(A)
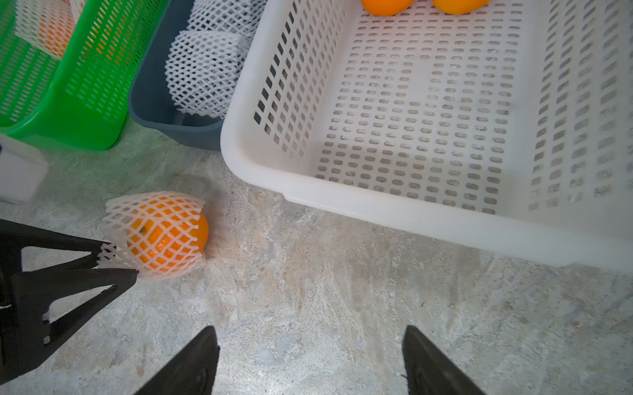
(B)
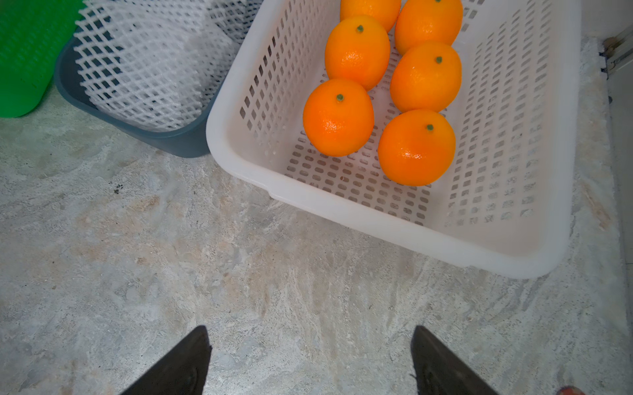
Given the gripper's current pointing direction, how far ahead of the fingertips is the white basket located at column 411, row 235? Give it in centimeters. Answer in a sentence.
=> The white basket located at column 411, row 235 is 6.7 centimetres ahead.
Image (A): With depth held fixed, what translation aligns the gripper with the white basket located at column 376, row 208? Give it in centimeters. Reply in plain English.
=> Needs 3.8 centimetres to the right and 3.2 centimetres up to point at the white basket located at column 376, row 208.
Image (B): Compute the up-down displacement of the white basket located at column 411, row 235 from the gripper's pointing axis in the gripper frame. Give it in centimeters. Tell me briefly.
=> 0.4 centimetres up relative to the gripper axis.
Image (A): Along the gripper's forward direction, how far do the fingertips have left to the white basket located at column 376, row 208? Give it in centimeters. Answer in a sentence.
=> The white basket located at column 376, row 208 is 4.9 centimetres ahead.
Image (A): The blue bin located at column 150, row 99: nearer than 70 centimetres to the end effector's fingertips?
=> yes
